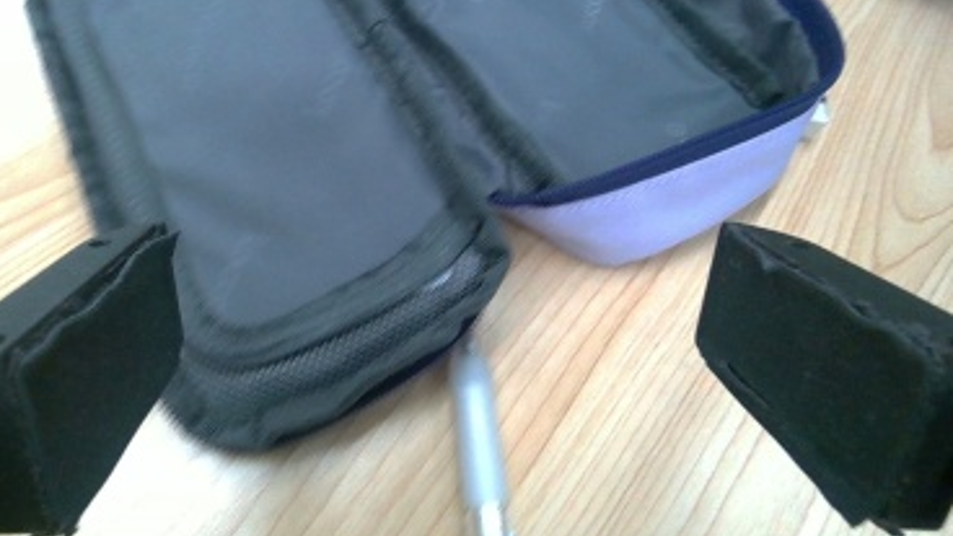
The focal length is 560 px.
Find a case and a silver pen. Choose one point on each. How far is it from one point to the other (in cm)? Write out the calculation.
Case: pixel (283, 164), depth ≈ 16.6 cm
Silver pen: pixel (480, 454), depth ≈ 14.7 cm
Gap across the image ≈ 9.7 cm
Depth gap = 16.6 − 14.7 = 1.9 cm
Total distance = √(gap across the image² + depth gap²) = √(9.7² + 1.9²) = 9.9 cm
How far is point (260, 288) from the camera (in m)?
0.15
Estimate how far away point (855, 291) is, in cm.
6.5
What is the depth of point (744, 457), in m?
0.16
